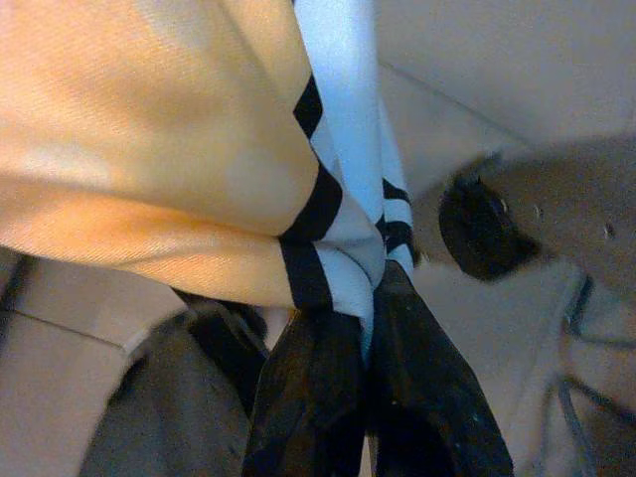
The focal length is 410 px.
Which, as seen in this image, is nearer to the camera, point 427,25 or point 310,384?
point 310,384

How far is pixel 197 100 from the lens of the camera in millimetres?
57

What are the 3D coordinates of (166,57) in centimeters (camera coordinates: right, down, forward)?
(-2.1, -2.5, 5.5)

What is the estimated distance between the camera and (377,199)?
9.8cm

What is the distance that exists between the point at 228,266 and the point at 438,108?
0.60m

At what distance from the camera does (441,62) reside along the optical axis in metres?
0.59

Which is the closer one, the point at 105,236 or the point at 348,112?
the point at 105,236

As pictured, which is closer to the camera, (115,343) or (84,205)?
(84,205)

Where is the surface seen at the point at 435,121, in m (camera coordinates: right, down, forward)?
(0.172, -0.176, 0.600)

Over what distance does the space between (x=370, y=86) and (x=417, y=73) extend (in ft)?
1.78

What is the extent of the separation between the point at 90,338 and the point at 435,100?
597mm

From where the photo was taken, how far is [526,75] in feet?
2.06

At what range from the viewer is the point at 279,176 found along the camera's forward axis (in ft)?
0.21

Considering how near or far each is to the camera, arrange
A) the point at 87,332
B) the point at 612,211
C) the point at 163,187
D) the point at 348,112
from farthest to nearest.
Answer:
the point at 87,332 → the point at 612,211 → the point at 348,112 → the point at 163,187

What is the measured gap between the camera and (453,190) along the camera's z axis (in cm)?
30.3

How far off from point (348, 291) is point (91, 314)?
0.57m

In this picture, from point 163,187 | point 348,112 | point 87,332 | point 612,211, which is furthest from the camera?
point 87,332

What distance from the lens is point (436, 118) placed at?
600mm

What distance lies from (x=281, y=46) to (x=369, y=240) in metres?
0.04

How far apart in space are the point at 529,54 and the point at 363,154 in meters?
0.67

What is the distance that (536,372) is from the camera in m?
0.72

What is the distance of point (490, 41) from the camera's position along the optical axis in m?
0.61

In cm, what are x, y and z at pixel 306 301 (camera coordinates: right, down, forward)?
(-0.3, 1.1, 6.8)
